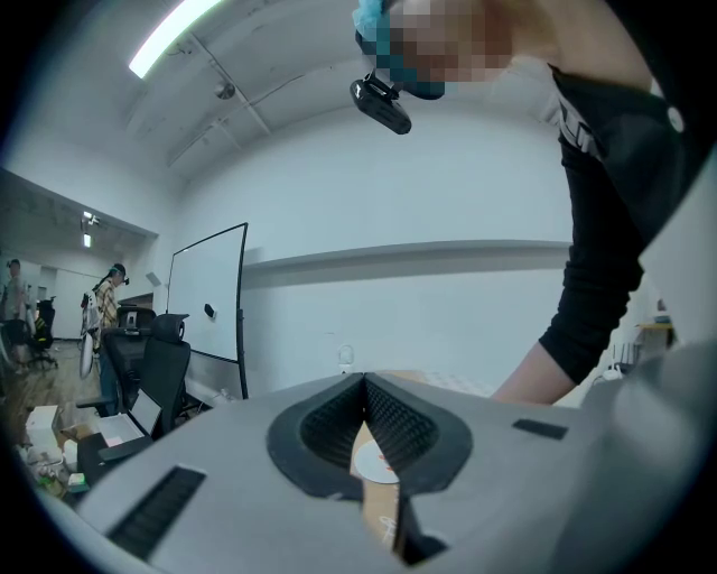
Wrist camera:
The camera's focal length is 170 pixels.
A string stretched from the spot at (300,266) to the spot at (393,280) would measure 0.679 m.
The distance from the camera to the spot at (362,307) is 1.064 m.
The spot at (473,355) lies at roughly 0.870 m from the camera.
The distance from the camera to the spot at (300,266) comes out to 1.202 m.
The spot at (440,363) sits 0.913 m from the camera.
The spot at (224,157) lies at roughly 1.558 m from the camera.
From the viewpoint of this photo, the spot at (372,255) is 1.064 m away.
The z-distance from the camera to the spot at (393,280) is 1.035 m.
